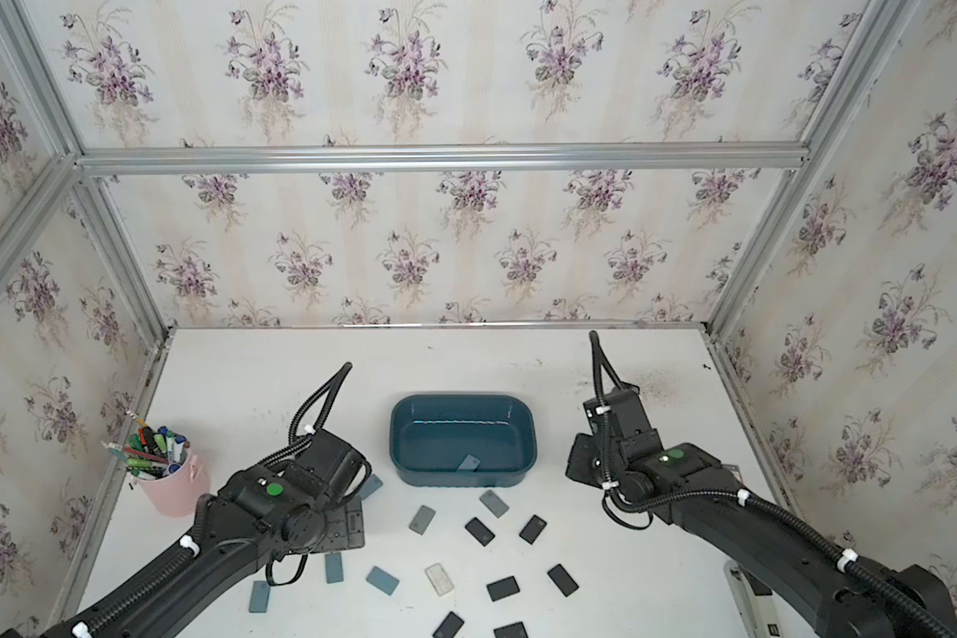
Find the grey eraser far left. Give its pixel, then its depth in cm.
(260, 591), 86.6 cm
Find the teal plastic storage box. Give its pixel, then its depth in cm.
(430, 435), 103.4 cm
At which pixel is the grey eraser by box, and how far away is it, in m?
(493, 503), 0.964 m
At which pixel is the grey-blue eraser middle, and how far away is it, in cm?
(383, 582), 88.1 cm
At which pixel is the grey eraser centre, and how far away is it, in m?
(422, 517), 0.948 m
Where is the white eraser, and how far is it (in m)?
(436, 573), 0.885 m
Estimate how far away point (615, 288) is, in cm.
121.3
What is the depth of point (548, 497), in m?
0.97
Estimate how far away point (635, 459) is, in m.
0.66
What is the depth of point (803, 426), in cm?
102.1
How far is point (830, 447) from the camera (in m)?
0.96
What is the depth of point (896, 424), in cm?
83.5
